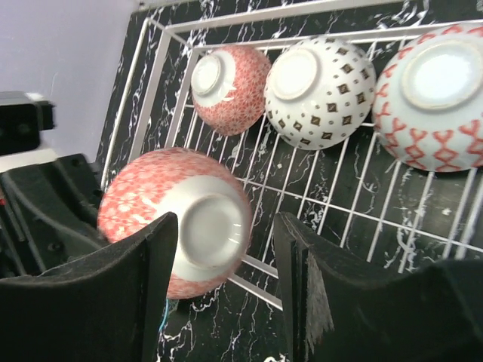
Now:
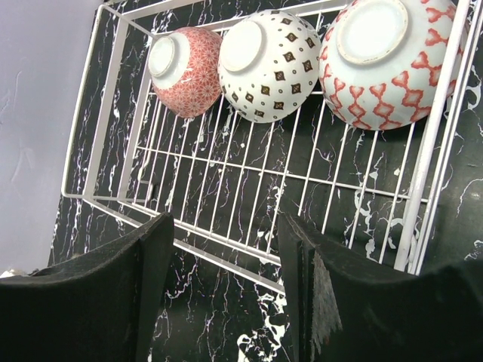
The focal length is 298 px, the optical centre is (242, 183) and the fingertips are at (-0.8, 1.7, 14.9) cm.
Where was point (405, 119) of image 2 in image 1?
[466, 164]
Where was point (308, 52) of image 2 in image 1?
[362, 84]
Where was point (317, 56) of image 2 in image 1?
[371, 88]
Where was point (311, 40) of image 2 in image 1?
[365, 71]
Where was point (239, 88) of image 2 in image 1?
[288, 116]
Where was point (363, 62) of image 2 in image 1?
[431, 108]
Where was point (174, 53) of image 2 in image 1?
[220, 72]
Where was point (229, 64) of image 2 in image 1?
[279, 92]
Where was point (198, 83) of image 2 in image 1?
[242, 103]
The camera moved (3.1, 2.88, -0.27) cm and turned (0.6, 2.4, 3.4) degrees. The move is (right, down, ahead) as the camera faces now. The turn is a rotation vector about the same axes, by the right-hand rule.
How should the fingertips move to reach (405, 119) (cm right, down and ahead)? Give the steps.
Match in image 1: (466, 164)
Lens distortion: small
With the camera's turn undone = (466, 164) rotated by (-0.6, -2.4, -3.4) degrees = (446, 155)
Parallax in x = 446 - 405 = 41 px
Pixels from centre = 446 - 242 = 204 px
Depth = (focal length * move right - pixels from centre * move ahead) / parallax = (298 * 3.1 - 204 * (-0.27)) / 41 = (923.8 - (-55.08)) / 41 = 978.88 / 41 = 23.9 cm
Right of the camera: about 13.3 cm
Down from the camera: about -5.2 cm
From the fingertips = (right, down, depth) - fingertips = (13.3, -5.2, 23.9) - (-0.8, 1.7, 14.9) = (14.1, -6.9, 9.0) cm
Is that point where the fingertips would close? no
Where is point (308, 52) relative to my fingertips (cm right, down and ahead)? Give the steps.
Match in image 1: (362, 84)
Lens distortion: small
With the camera's turn undone = (362, 84) rotated by (-0.6, -2.4, -3.4) degrees = (342, 82)
Parallax in x = 342 - 308 = 34 px
Pixels from centre = 342 - 242 = 100 px
Depth = (focal length * move right - pixels from centre * move ahead) / parallax = (298 * 3.1 - 100 * (-0.27)) / 34 = (923.8 - (-27)) / 34 = 950.8 / 34 = 28.0 cm
Right of the camera: about 6.3 cm
Down from the camera: about -12.5 cm
From the fingertips = (right, down, depth) - fingertips = (6.3, -12.5, 28.0) - (-0.8, 1.7, 14.9) = (7.1, -14.2, 13.1) cm
Is that point where the fingertips would close? no
